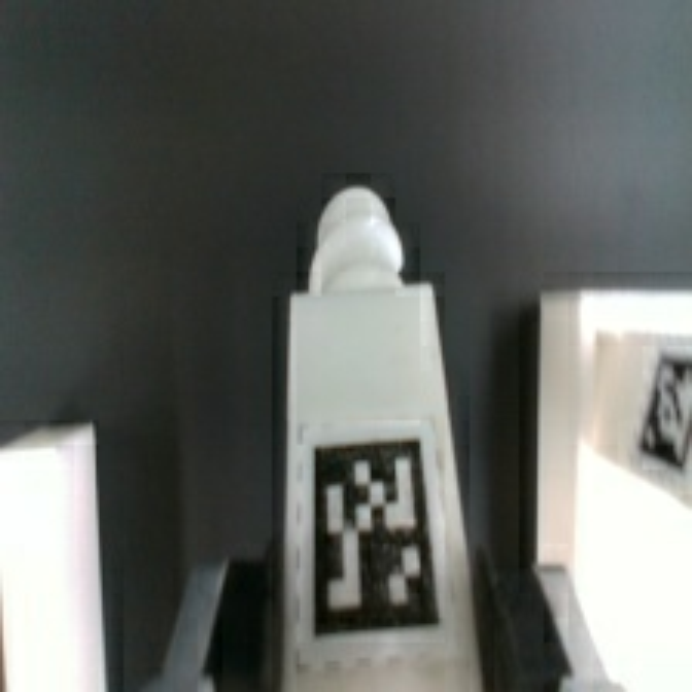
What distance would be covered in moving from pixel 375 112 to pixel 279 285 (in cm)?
5.7

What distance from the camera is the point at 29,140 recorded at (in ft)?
0.63

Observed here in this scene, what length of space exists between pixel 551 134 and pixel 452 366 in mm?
70

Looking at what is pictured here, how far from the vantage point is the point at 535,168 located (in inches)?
8.24

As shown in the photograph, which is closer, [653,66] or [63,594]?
[63,594]

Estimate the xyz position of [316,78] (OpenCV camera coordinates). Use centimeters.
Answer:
(-1.4, -6.1, 20.0)

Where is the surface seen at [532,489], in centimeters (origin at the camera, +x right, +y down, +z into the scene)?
(7.9, 3.7, 21.3)

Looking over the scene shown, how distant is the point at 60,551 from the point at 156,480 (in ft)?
0.12

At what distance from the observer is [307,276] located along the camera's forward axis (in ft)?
0.66

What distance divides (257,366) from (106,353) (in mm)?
60

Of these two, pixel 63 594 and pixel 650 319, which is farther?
pixel 650 319

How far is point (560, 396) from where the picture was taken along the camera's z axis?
202 mm

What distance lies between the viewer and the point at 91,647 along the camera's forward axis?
193mm

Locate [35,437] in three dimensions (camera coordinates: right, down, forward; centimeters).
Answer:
(-12.2, 2.1, 18.9)

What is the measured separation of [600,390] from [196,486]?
0.17 metres

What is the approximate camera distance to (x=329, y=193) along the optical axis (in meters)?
0.20

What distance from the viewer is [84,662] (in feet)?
0.62

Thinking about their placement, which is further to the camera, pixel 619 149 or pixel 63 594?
pixel 619 149

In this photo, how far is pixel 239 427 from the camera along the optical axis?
201 millimetres

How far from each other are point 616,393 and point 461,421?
0.06 meters

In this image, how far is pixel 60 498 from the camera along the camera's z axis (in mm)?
181
